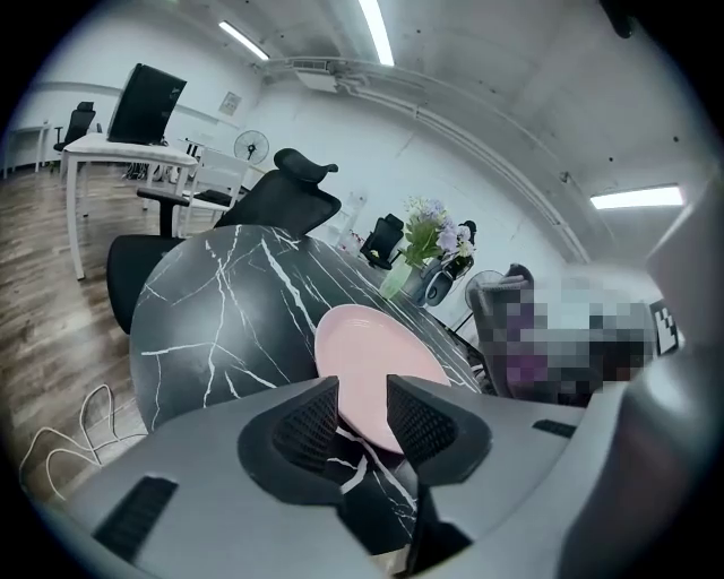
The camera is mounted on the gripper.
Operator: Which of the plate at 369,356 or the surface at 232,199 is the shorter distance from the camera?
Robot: plate at 369,356
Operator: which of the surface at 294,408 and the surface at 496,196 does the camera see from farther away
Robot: surface at 496,196
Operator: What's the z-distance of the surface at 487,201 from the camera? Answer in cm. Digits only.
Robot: 234
